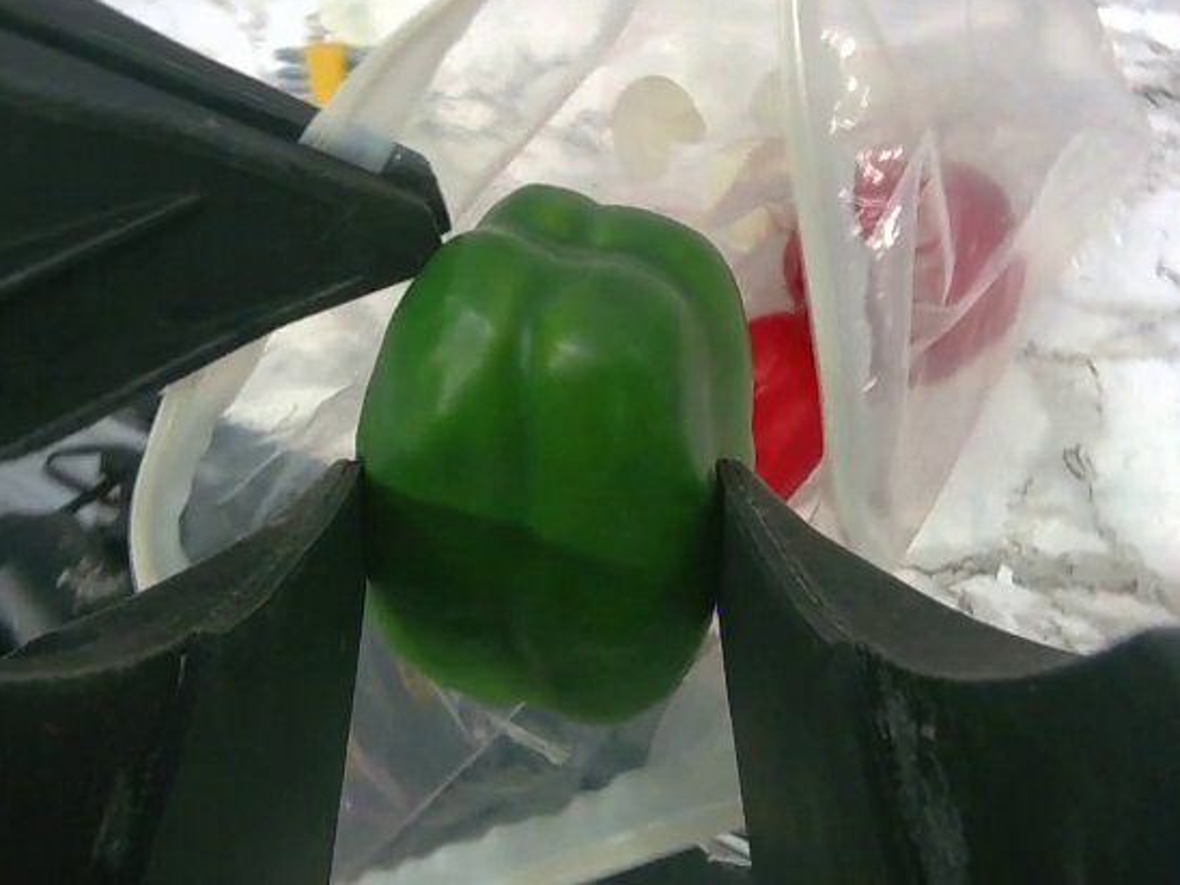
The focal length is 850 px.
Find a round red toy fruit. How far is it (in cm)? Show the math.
Location: (787, 416)
Opposite edges: (780, 312), (793, 495)
Size in the image = sqrt((793 - 780)^2 + (495 - 312)^2) = 183 px
True size ≈ 6.2 cm
Depth = focal length * true size / size in the image = 850 * 6.2 / 183 = 28.8 cm
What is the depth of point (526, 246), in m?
0.126
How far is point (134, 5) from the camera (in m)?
0.451
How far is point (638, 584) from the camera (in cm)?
12.6
